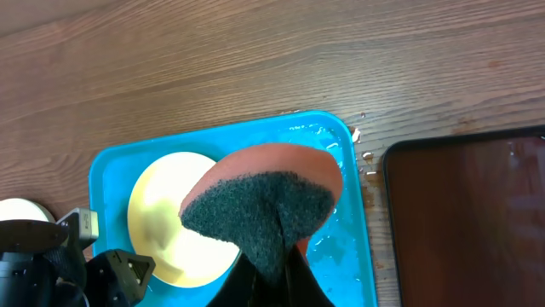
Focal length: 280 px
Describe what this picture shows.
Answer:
A dark gripper is at a reddish-brown sponge with a dark scouring side, over a blue tray holding a cream round item, with a dark-rimmed brown tray to the right on a wooden table.
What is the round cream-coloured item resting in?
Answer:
The blue tray
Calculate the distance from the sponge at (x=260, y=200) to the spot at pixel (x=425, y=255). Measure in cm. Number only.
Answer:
32.6
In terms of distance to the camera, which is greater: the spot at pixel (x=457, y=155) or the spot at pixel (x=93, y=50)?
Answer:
spot at pixel (x=93, y=50)
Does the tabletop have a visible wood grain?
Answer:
Yes, wood grain runs across the tabletop.
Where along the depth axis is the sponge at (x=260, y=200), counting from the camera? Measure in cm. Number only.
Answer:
7.3
